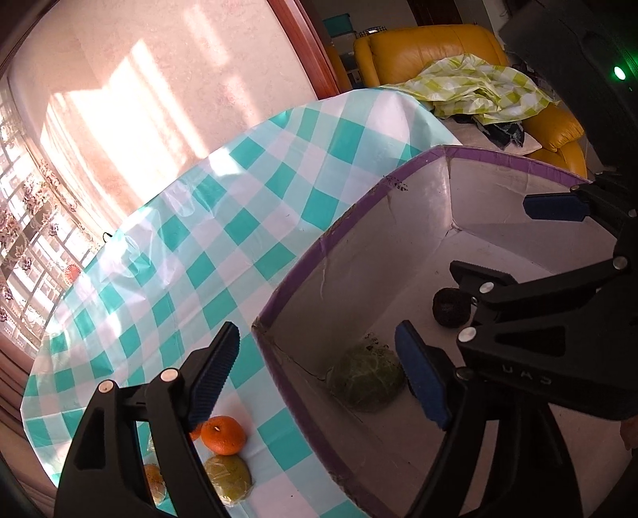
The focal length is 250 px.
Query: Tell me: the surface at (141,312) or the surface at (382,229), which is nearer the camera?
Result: The surface at (382,229)
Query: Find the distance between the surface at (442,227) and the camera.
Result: Approximately 26.4 cm
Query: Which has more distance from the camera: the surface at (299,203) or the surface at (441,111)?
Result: The surface at (441,111)
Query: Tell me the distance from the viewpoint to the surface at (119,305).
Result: Approximately 40.1 cm
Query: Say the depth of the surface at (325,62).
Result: Approximately 47.9 cm
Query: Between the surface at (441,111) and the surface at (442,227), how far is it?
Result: Approximately 89.5 cm
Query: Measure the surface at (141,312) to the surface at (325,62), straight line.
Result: Approximately 73.5 cm
